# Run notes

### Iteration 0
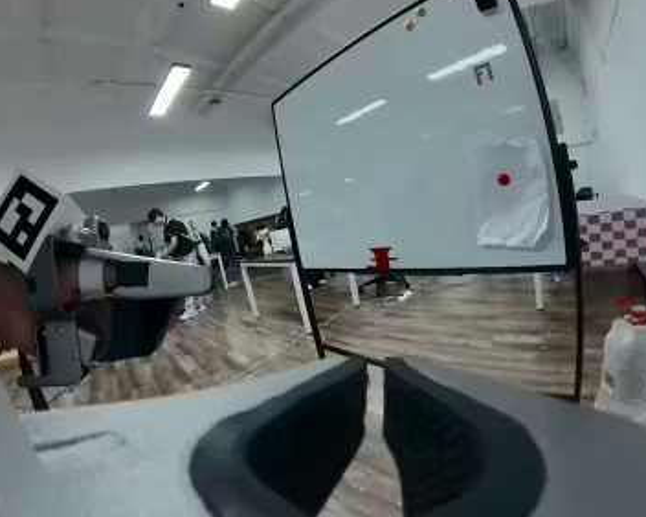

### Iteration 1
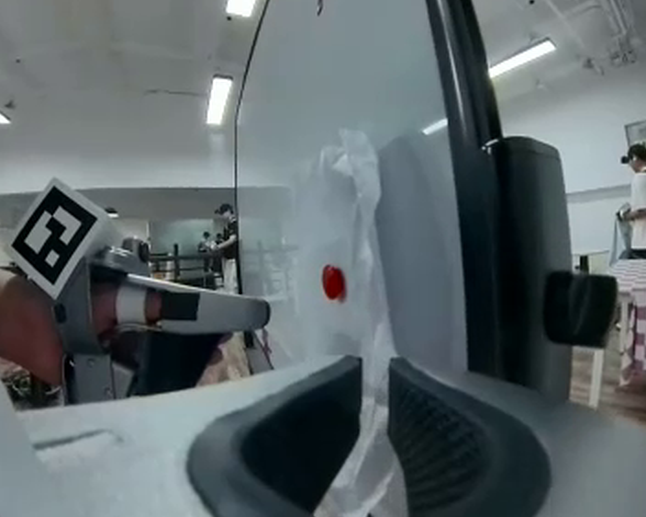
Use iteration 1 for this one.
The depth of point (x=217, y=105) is 310 cm.
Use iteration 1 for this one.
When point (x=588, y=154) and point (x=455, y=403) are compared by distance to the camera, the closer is point (x=455, y=403).
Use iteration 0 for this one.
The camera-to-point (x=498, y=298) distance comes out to 230 cm.
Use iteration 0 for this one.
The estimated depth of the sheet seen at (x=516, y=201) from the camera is 61 cm.
